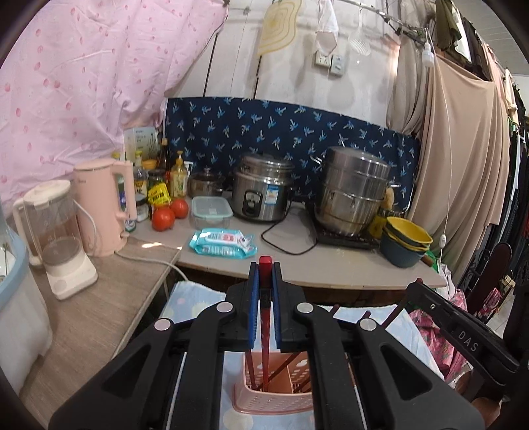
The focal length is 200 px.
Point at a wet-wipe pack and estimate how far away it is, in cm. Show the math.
Location: (221, 242)
Endpoints: (191, 239), (256, 247)
Size in pixels = √((256 - 191)² + (247 - 239)²) = 65 px
Actual size ≈ 20.2 cm
Depth = focal length · actual size / size in pixels = 200 · 20.2 / 65 = 62.2 cm
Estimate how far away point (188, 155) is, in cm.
104.9
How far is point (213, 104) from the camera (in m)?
0.908
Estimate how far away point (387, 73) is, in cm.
87.9
